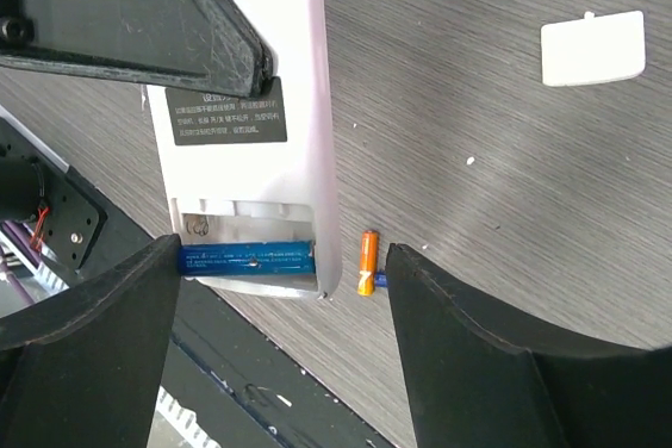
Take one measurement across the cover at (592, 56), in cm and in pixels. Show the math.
True size ≈ 4.0 cm
Edges: (591, 12), (594, 83)
Apparent size = √((594 − 591)² + (83 − 12)²) = 71 px
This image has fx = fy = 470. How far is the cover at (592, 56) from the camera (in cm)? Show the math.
Depth = focal length × true size ÷ apparent size = 470 × 4.0 ÷ 71 = 26.5 cm
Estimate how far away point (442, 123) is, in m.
0.30
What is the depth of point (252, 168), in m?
0.13
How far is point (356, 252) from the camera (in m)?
0.33
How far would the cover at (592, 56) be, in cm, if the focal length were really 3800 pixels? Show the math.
Depth = focal length × true size ÷ apparent size = 3800 × 4.0 ÷ 71 = 214.1 cm
